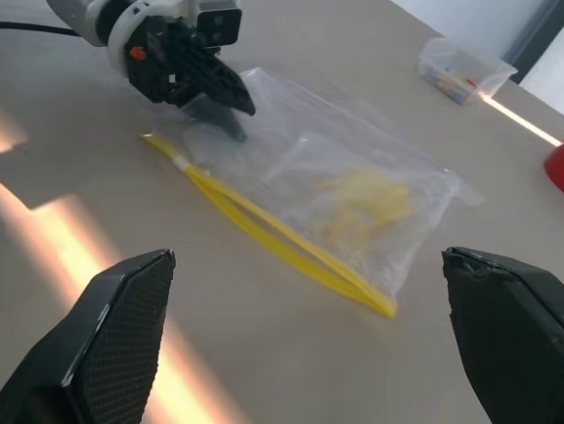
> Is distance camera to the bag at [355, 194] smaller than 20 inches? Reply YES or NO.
YES
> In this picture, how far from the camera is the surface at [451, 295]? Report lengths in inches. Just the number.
3.7
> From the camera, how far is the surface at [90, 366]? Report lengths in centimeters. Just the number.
5.7
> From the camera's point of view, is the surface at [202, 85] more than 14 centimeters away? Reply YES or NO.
YES
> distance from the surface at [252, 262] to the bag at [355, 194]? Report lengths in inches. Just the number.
4.3
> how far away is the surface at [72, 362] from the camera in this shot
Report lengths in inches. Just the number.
2.2
